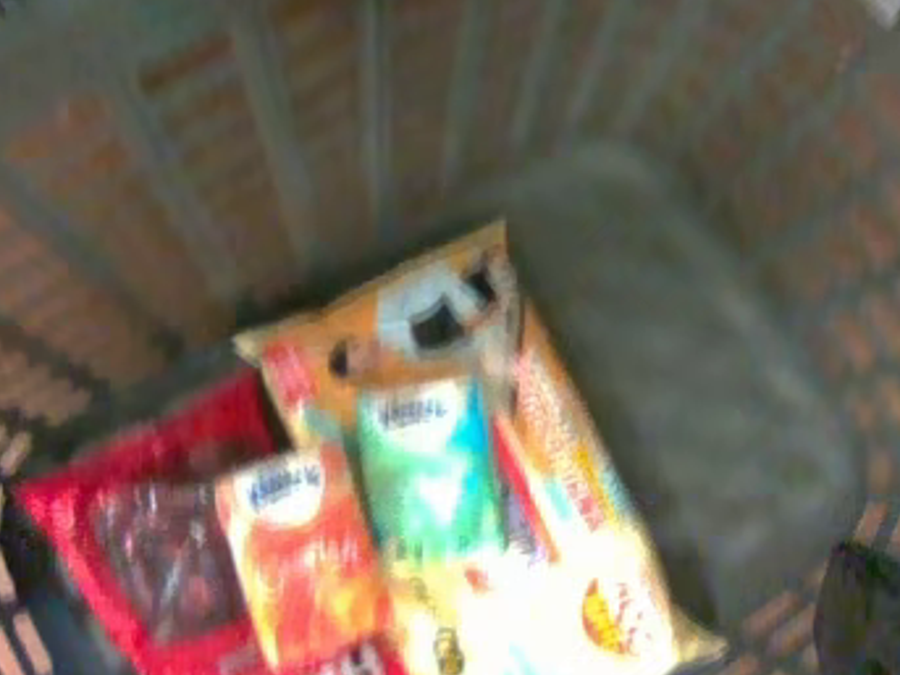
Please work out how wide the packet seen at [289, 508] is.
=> roughly 5.4 cm
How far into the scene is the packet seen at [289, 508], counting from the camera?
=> roughly 34.7 cm
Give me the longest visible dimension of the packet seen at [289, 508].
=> roughly 8.3 cm
